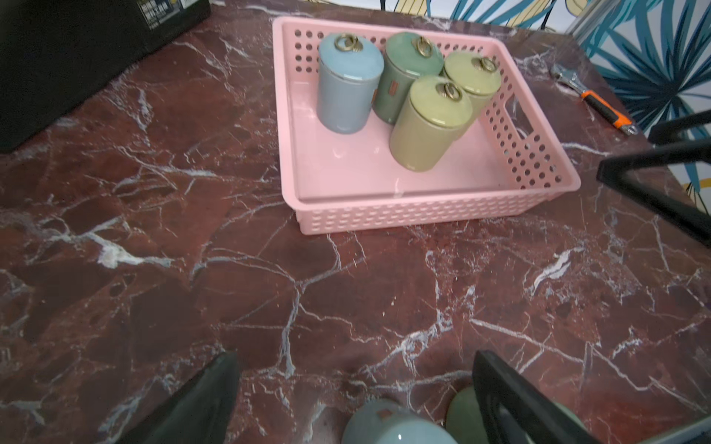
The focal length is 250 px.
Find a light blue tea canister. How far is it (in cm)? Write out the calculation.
Position in the image: (351, 63)
Edges: (318, 82), (378, 84)
Apparent size = √((378 - 318)² + (84 - 82)²) = 60 px
Real size ≈ 7.2 cm
Depth = focal length · real size / apparent size = 250 · 7.2 / 60 = 30.0 cm
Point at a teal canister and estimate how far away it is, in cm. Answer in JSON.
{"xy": [413, 57], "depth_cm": 31.2}
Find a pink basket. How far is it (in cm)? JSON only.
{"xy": [507, 168], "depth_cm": 37.7}
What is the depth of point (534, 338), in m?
0.295
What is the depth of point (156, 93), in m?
0.332
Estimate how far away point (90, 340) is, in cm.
21.9
